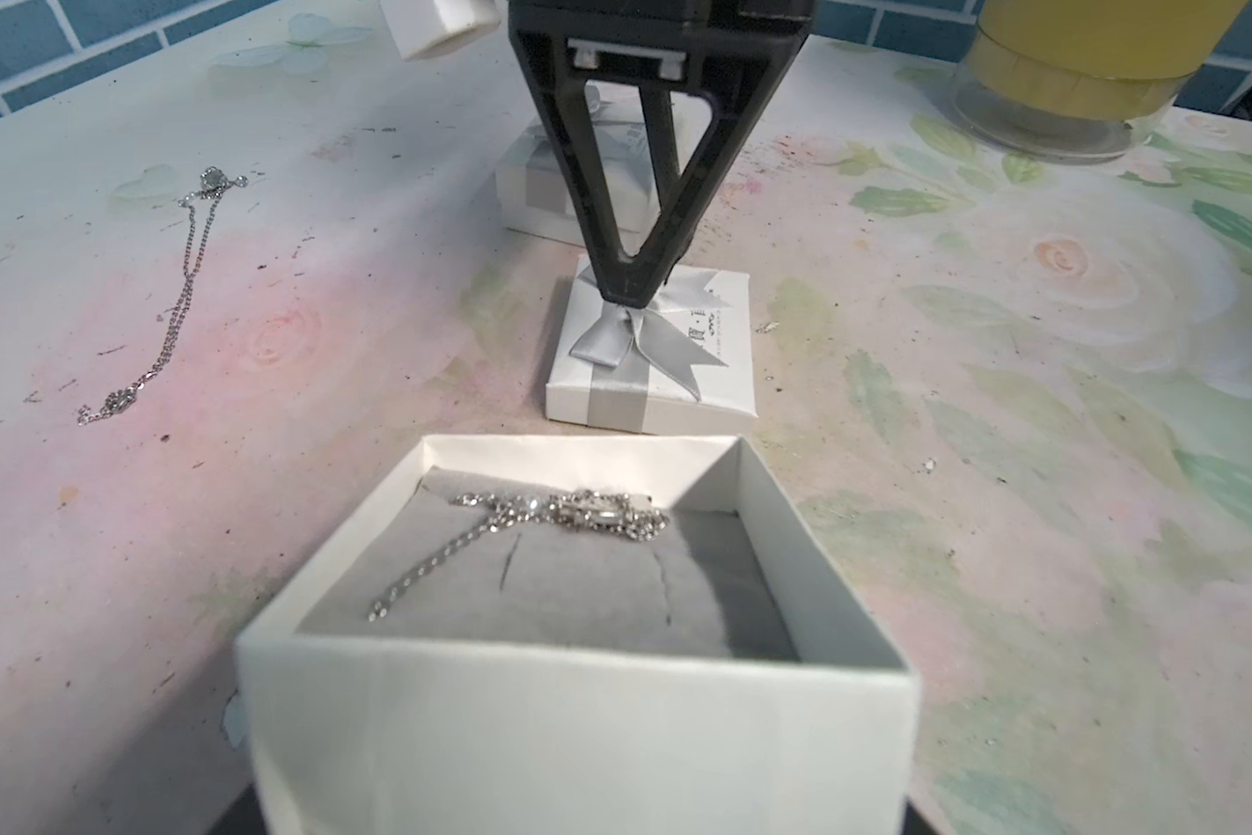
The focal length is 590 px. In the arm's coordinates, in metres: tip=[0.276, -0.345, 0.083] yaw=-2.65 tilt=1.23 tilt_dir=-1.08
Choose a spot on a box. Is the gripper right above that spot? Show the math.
Box: pixel (369, 775)
Going straight down, the gripper lands at: (562, 794)
Offset right in the image ≈ -0.021 m
Offset up in the image ≈ -0.015 m (as if seen from straight overhead; perspective puts the point's pixel above the landing spot)
Image right, in the arm's axes = (cos(yaw), sin(yaw)) = (cos(-2.65), sin(-2.65)) = (-0.882, -0.472)
Image up, in the arm's axes = (-sin(yaw), cos(yaw)) = (0.472, -0.882)
Move = offset right * image right + offset up * image up = -0.021 * (-0.882, -0.472) + (-0.015) * (0.472, -0.882) = (0.011, 0.023) m
Target = tip + move = (0.276, -0.345) + (0.011, 0.023) = (0.287, -0.322) m
Distance to move = sqrt(0.011^2 + 0.023^2) = 0.025 m
Lined up (within 0.02 m)? 0.025 >= 0.02, so no
